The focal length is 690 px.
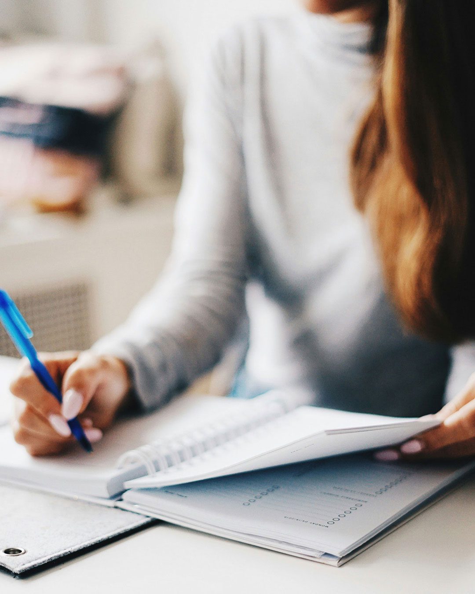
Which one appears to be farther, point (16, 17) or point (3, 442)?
point (16, 17)

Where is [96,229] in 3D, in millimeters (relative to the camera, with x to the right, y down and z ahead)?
(-334, -160, 1633)

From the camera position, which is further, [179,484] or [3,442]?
[3,442]

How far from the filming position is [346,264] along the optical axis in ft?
2.89

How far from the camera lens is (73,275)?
1.61m

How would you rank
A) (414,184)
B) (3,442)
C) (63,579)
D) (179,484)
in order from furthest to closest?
1. (414,184)
2. (3,442)
3. (179,484)
4. (63,579)

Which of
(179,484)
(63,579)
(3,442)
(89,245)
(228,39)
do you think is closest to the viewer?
(63,579)

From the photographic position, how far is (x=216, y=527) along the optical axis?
1.44ft

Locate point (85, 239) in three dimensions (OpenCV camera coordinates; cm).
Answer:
(-35, -13, 160)

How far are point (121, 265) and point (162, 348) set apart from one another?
1030 mm

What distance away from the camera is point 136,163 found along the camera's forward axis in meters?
1.78

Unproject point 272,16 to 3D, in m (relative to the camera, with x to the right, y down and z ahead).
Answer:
(0.05, -0.40, 0.98)

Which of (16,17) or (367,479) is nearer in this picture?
(367,479)

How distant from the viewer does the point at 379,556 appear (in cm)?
41

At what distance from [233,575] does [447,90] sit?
0.57 meters

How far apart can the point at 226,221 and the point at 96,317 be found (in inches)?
34.7

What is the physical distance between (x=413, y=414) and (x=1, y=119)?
1133mm

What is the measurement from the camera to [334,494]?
0.48 metres

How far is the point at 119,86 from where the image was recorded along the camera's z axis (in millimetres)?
1644

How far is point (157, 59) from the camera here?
5.87 feet

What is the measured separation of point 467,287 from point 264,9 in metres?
1.14

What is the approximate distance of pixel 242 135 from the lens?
0.94 metres

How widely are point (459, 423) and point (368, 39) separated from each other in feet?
1.78
